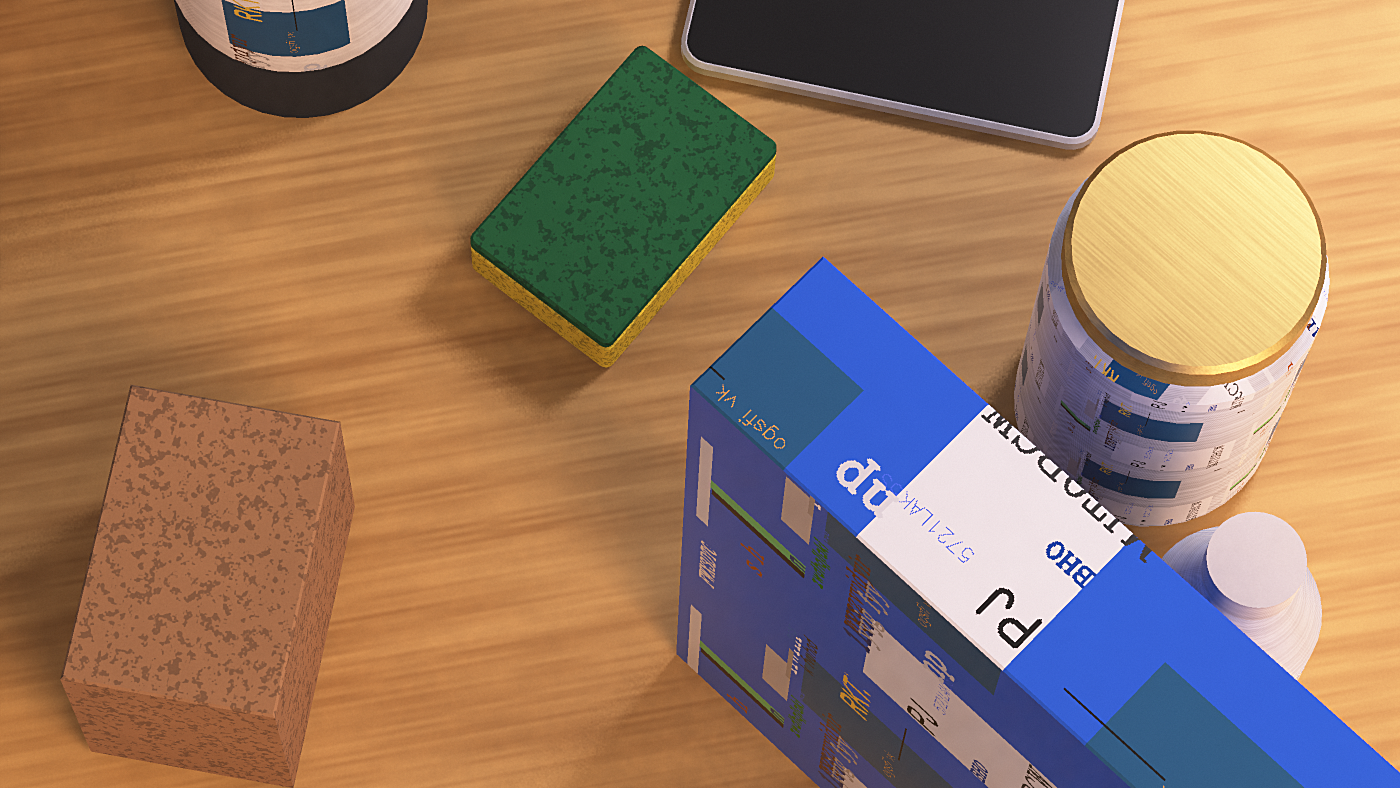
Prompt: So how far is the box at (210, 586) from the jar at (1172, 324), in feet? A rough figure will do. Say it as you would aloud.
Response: One foot

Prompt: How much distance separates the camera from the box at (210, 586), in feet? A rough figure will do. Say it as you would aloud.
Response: Five feet

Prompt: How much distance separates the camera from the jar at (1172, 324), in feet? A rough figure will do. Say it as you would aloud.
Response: Four feet

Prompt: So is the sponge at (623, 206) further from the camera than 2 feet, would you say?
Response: Yes

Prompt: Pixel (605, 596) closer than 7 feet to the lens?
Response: Yes

